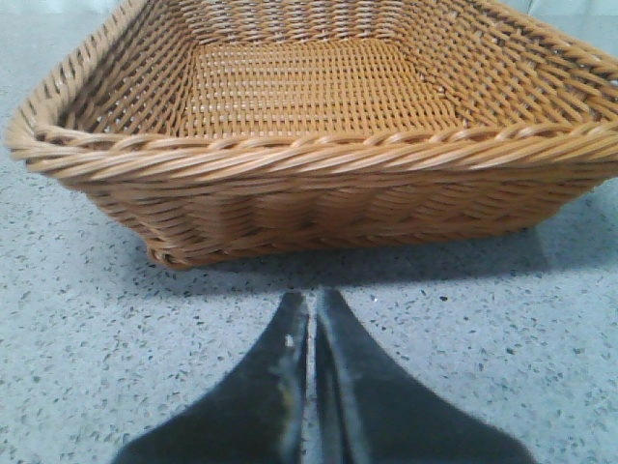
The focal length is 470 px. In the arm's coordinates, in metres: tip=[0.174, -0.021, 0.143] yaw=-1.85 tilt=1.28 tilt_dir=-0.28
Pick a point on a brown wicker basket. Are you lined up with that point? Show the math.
Brown wicker basket: at (320, 165)
Where the gripper would land if it went straight down: (301, 437)
Gap right in the picture ≈ 0.002 m
Gap up in the picture ≈ 0.054 m
Picture right, in the arm's axes = (cos(yaw), sin(yaw)) = (cos(-1.85), sin(-1.85)) = (-0.276, -0.961)
Picture up, in the arm's axes = (-sin(yaw), cos(yaw)) = (0.961, -0.276)
Move = gap right × picture right + gap up × picture up = 0.002 × (-0.276, -0.961) + 0.054 × (0.961, -0.276) = (0.051, -0.017) m
Goal = tip + move = (0.174, -0.021) + (0.051, -0.017) = (0.225, -0.038) m
Distance to move = √(0.051² + (-0.017)²) = 0.054 m
Lined up (within 0.02 m)? 0.054 ≥ 0.02, so no
